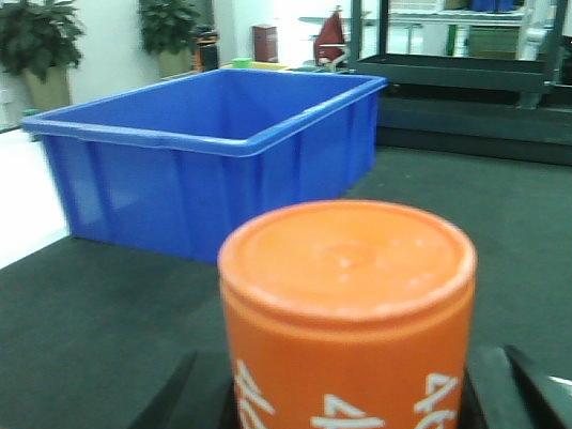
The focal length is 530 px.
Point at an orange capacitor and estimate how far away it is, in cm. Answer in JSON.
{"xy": [348, 322], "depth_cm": 7.6}
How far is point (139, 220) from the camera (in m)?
0.696
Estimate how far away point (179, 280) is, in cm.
64.7
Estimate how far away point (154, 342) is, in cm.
54.2
